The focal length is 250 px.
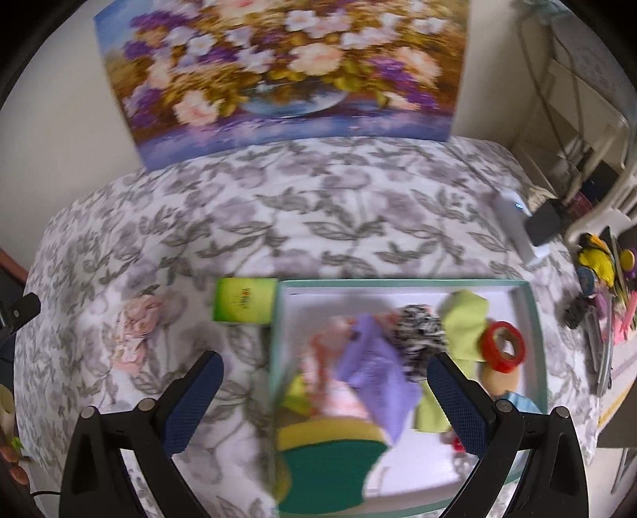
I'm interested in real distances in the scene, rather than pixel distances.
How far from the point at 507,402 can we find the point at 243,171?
39.4 centimetres

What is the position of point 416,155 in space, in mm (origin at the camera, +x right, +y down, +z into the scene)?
(154, -206, 345)

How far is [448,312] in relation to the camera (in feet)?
0.743

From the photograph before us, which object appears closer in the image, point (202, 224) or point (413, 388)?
point (413, 388)

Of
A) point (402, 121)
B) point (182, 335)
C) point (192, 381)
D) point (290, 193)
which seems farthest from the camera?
point (402, 121)

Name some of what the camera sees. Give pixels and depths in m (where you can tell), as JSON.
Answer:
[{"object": "red tape roll", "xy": [503, 346]}, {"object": "purple cloth", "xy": [374, 375], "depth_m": 0.164}, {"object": "black-and-white scrunchie", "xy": [418, 329], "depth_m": 0.160}, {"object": "teal-rimmed white tray", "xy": [532, 319], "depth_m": 0.210}, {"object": "lime cloth", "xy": [464, 323], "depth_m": 0.218}, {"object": "yellow-green sponge", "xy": [331, 454], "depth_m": 0.128}]

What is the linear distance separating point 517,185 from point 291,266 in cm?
44.1

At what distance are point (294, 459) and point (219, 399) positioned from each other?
122 millimetres

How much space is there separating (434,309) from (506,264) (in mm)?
141

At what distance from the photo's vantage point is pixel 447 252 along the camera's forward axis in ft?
0.888

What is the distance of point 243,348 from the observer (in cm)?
23.2

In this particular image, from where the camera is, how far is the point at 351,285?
235 millimetres

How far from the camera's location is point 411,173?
325 mm

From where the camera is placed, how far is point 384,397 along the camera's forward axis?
160 mm

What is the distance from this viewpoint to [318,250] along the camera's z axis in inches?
10.79

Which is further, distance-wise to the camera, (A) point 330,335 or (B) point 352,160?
(B) point 352,160

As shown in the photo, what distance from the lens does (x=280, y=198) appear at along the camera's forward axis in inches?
11.84

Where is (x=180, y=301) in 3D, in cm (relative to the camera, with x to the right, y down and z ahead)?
(-16.9, 2.4, 25.4)
